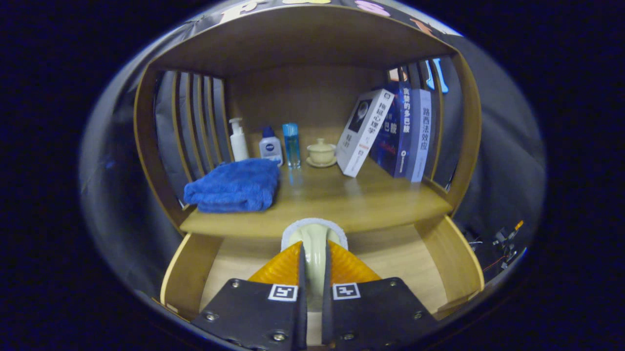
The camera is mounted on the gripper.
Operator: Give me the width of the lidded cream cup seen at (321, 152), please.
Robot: 70 millimetres
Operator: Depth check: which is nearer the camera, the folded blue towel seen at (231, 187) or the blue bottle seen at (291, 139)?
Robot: the folded blue towel
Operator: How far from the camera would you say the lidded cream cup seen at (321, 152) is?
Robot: 403 millimetres
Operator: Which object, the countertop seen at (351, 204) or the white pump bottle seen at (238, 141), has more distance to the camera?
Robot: the white pump bottle
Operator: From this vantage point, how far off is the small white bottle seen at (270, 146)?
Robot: 421 millimetres
